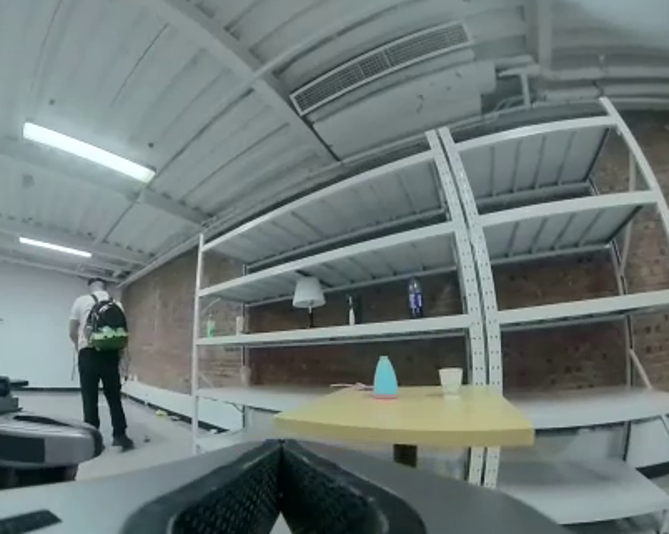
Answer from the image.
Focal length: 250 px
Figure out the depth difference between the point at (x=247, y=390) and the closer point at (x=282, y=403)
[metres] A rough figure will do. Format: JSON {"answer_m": 0.5}
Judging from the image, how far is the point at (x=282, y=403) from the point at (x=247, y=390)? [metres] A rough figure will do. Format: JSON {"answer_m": 0.6}
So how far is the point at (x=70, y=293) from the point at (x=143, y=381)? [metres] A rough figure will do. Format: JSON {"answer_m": 2.9}
